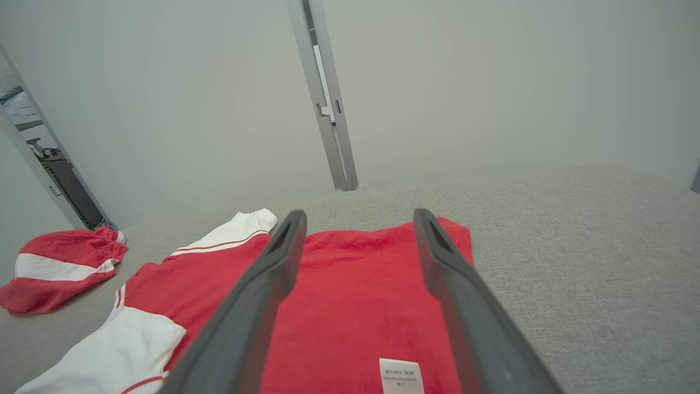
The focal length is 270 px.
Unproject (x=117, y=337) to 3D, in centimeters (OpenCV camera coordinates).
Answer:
(-23.8, 14.7, 26.7)

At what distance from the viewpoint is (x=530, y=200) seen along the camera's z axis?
0.364 meters

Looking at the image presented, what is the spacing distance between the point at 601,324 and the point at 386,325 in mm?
168

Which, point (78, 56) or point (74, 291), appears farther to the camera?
point (78, 56)

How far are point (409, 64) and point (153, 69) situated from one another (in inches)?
28.53

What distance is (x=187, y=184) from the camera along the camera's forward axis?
929 millimetres

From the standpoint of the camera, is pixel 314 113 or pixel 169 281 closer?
pixel 169 281

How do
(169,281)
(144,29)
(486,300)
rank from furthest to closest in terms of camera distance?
(144,29)
(169,281)
(486,300)

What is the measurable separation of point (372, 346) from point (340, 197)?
0.288m

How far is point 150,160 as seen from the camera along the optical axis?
2.977ft

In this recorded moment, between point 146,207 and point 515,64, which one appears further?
point 146,207

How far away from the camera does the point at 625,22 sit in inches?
21.84

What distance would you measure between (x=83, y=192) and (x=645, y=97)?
5.952ft

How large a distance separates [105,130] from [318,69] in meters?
0.763

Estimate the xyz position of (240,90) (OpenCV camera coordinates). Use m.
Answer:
(-0.306, -0.296, 0.755)

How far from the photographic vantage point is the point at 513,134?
0.699 m

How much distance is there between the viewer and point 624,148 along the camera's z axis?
2.194 ft

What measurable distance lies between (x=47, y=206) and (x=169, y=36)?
24.37 inches

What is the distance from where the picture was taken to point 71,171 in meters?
0.985

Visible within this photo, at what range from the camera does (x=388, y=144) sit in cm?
76.5

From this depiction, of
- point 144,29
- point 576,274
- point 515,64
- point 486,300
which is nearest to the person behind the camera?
point 486,300

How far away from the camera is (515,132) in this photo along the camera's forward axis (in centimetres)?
69.8

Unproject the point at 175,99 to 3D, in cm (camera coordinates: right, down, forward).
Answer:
(-51.9, -28.7, 79.6)
